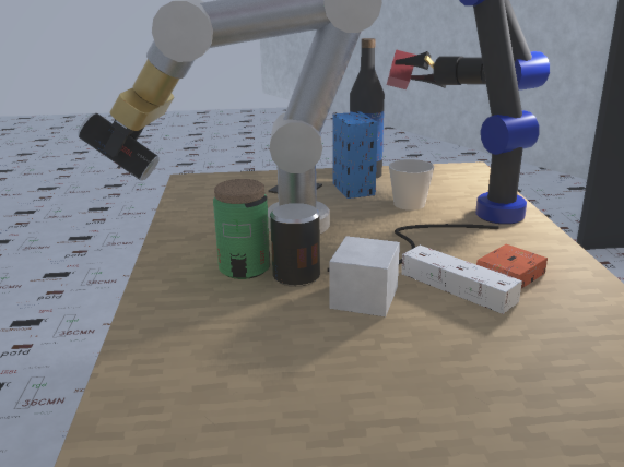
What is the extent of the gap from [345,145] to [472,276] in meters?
0.461

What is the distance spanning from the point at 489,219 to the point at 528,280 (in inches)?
9.51

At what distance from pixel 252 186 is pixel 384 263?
0.240m

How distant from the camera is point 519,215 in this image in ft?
3.720

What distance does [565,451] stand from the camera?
61.2cm

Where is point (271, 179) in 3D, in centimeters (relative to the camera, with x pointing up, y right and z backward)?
(12.3, -9.1, -139.4)

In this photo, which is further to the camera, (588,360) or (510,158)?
(510,158)

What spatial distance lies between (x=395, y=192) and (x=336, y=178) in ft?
0.551

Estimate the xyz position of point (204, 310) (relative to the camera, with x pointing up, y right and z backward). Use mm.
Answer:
(-109, -151, -872)

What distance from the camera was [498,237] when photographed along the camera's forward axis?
3.561 feet

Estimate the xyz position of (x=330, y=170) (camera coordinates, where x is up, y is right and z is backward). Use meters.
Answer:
(0.148, 0.044, -1.446)

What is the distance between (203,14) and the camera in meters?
0.914

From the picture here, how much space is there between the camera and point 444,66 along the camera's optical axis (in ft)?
4.109

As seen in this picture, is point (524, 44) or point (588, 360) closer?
point (588, 360)

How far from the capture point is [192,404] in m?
0.687

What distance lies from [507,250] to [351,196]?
0.392 metres

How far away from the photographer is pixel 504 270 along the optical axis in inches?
35.90

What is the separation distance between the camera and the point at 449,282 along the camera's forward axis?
898mm

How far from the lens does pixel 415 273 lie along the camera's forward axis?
940 mm

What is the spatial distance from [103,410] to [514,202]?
805 mm
